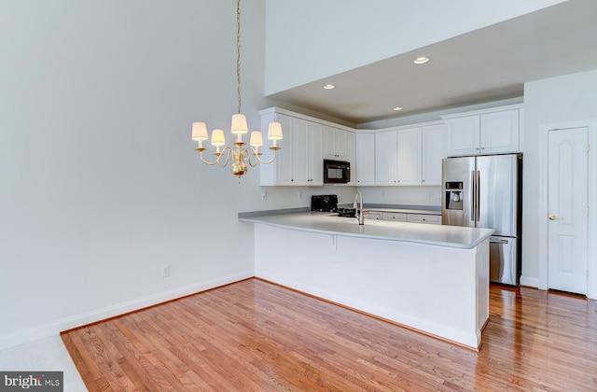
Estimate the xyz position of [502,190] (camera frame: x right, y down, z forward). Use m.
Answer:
(2.64, -0.07, 4.01)

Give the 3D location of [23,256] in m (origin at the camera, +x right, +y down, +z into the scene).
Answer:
(-2.33, 0.51, 2.63)

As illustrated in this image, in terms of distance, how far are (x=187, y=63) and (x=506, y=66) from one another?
3582 millimetres

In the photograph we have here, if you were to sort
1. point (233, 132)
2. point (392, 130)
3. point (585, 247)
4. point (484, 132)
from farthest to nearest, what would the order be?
point (392, 130) → point (484, 132) → point (585, 247) → point (233, 132)

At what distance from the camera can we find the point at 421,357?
2.37m

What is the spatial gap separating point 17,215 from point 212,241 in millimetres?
1907

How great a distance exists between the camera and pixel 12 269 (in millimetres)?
2580

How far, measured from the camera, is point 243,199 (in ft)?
14.1

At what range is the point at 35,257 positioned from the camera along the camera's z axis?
2689mm

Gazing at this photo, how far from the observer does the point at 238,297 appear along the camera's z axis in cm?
369

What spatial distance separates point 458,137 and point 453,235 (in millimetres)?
2485

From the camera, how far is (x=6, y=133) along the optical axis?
2531 millimetres

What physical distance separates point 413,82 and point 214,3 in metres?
2.68

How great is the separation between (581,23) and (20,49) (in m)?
4.64

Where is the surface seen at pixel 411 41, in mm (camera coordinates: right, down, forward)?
(1076, -1466, 2945)

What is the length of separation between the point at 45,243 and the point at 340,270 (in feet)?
9.25

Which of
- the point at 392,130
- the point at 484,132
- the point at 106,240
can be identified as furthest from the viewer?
the point at 392,130

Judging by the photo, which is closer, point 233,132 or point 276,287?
point 233,132

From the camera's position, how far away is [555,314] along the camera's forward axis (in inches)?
124

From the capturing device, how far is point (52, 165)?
9.04 ft

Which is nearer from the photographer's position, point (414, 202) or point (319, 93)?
point (319, 93)

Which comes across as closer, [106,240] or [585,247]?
[106,240]

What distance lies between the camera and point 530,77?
3703 millimetres
